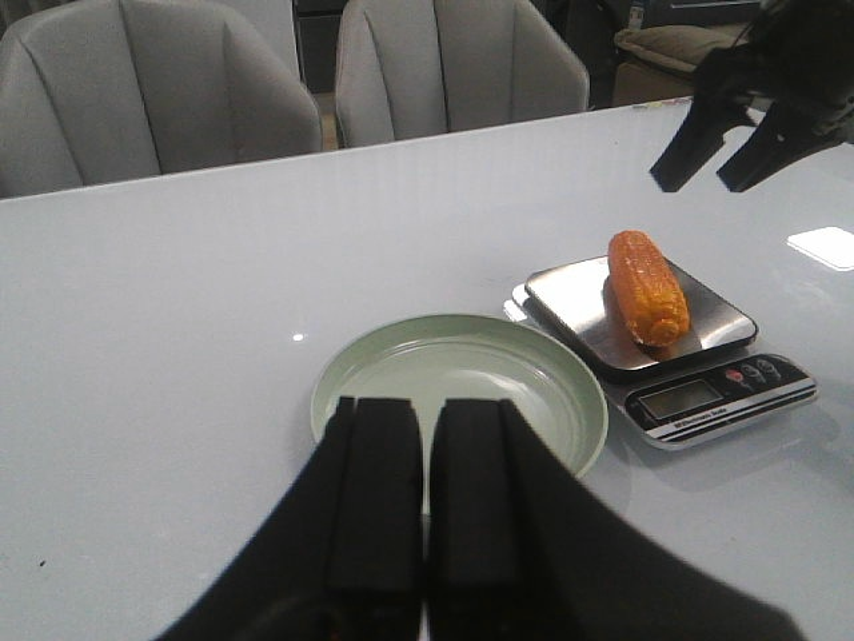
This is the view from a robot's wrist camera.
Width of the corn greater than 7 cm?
no
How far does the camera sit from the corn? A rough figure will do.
The depth is 45 cm.
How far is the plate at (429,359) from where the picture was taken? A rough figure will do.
That's 51 cm.
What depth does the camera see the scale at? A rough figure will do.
It's about 45 cm away.
